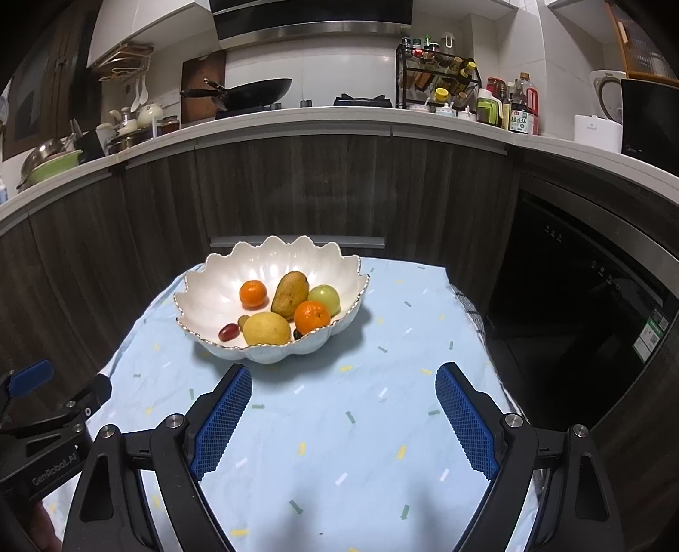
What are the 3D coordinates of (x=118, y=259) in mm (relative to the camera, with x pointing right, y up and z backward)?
(-841, 81, -748)

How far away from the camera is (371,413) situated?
0.252 metres

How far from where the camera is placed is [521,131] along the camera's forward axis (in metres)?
0.601

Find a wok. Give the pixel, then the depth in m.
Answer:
(257, 93), 0.763 m

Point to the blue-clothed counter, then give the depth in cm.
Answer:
(339,447), 21.7 cm

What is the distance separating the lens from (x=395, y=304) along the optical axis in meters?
0.423

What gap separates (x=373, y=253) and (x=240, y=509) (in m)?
0.747

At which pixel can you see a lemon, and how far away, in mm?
(265, 328), 294 mm

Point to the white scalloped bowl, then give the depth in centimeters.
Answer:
(201,297), 38.1 centimeters

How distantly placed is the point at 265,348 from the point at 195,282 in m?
0.212

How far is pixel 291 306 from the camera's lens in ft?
1.208

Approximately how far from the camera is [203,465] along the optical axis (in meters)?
0.058

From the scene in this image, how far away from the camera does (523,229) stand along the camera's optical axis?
620 mm

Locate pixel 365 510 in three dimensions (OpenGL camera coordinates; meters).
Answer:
(0.021, -0.198, -0.157)

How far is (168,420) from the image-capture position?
0.064m

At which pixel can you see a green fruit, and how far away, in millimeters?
[325,297], 367 millimeters

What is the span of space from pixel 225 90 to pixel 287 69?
0.443 metres

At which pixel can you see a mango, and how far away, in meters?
[290, 294], 0.370 meters

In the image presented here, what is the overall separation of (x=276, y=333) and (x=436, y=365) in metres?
0.200

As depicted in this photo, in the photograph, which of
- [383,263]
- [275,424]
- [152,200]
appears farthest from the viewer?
[152,200]

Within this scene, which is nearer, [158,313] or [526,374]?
[158,313]

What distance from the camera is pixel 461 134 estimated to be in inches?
23.84

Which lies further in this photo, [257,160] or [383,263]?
[257,160]
